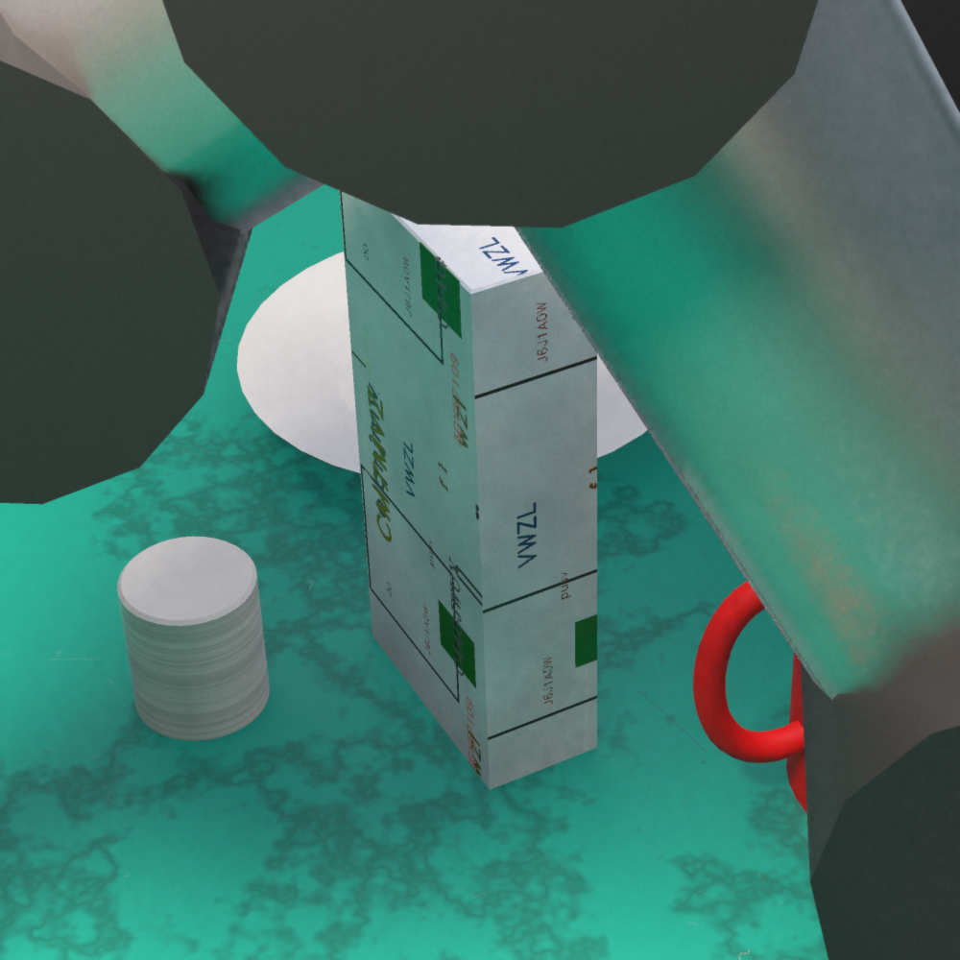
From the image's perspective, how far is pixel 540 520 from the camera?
719 millimetres

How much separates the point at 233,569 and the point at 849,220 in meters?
0.405

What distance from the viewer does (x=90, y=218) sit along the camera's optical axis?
1.477ft

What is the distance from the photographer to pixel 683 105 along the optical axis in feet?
1.239

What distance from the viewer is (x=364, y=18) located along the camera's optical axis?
37.3 cm

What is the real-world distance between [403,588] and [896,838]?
0.338 meters

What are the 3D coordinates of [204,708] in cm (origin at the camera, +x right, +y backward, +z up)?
(-9.1, -78.8, -7.6)

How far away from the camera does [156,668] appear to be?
30.70 inches

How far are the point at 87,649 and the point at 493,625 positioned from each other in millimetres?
177

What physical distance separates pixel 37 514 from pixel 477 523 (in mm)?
254

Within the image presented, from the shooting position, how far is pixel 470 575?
0.728 m

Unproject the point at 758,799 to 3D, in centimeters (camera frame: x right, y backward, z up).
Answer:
(9.0, -76.8, -10.3)

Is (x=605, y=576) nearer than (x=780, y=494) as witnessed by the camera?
No

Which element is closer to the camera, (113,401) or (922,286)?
(922,286)

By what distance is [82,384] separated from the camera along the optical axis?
0.474 metres

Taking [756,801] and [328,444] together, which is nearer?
[756,801]

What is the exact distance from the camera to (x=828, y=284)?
418 millimetres
